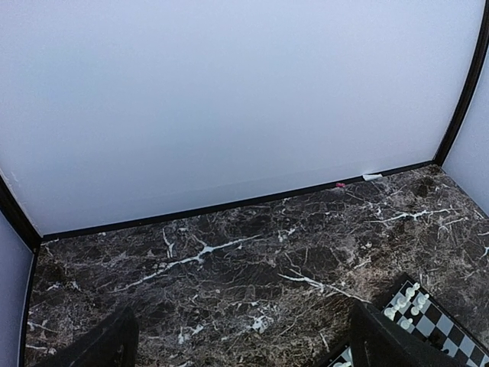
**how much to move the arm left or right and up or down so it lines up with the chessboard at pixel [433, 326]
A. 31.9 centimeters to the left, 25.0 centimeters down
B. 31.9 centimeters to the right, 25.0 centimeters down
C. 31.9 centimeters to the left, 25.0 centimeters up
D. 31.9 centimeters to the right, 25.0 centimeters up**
B. 31.9 centimeters to the right, 25.0 centimeters down

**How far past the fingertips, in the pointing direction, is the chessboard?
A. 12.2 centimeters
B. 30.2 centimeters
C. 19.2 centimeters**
A. 12.2 centimeters

